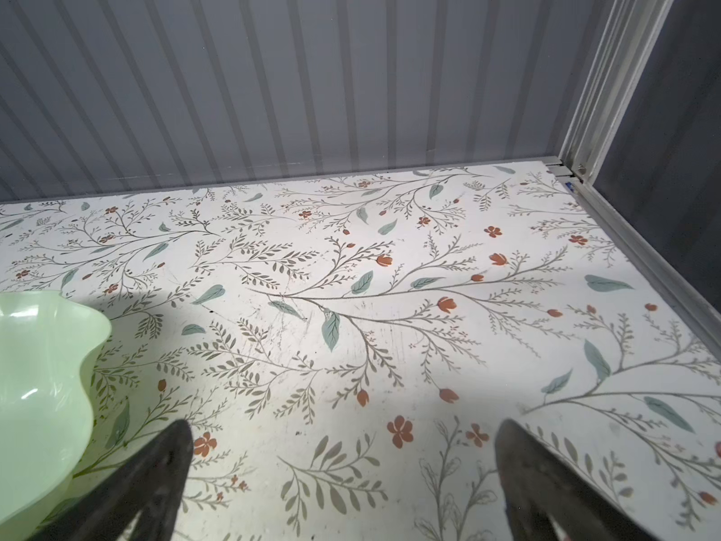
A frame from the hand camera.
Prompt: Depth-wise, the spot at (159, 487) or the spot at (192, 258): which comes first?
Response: spot at (159, 487)

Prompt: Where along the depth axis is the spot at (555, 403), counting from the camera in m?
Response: 0.199

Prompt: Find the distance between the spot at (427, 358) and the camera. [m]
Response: 0.227

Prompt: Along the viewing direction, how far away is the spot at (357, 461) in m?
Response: 0.184

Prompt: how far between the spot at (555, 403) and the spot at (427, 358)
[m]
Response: 0.081

